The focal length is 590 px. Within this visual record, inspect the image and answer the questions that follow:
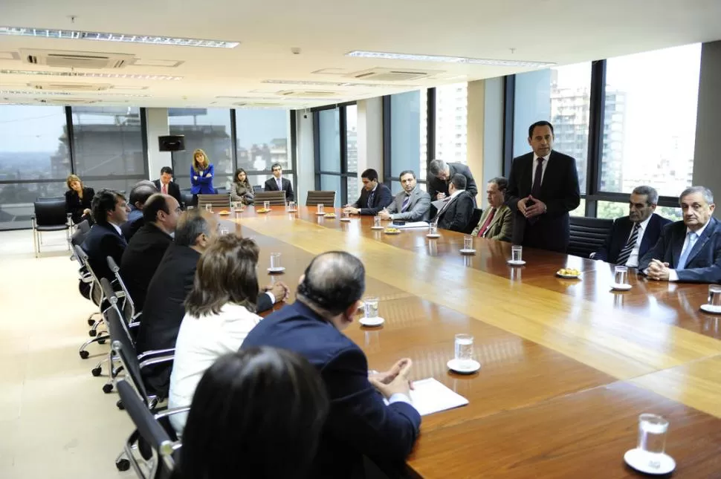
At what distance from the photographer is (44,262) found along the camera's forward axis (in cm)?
902

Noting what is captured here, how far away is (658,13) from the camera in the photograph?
4566 millimetres

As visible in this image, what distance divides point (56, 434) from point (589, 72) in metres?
7.25

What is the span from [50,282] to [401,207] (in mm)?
4645

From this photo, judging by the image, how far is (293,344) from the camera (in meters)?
1.64

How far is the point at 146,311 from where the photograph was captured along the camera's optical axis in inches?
120

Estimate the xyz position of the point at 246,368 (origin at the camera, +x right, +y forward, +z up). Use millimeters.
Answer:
(-174, 892, -197)

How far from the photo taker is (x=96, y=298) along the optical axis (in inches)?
184

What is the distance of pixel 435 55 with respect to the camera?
6.46m

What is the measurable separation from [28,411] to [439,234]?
3.50 m

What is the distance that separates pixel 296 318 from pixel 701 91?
590cm

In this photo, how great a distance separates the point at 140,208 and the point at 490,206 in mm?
3415

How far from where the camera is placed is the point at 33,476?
300cm

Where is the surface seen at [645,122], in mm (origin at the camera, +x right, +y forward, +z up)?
(3491, 7164, 1429)

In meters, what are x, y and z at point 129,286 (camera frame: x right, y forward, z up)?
(-1.55, 3.93, -0.31)

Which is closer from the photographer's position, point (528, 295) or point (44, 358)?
point (528, 295)

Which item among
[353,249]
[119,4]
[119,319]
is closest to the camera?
[119,319]

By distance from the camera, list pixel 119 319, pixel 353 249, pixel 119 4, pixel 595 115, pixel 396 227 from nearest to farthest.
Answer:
1. pixel 119 319
2. pixel 119 4
3. pixel 353 249
4. pixel 396 227
5. pixel 595 115

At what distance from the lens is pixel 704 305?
2.80 meters

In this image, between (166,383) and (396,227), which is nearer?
(166,383)

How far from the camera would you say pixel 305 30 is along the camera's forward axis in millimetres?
5031

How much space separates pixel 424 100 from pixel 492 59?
438 centimetres

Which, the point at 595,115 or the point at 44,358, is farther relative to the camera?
the point at 595,115
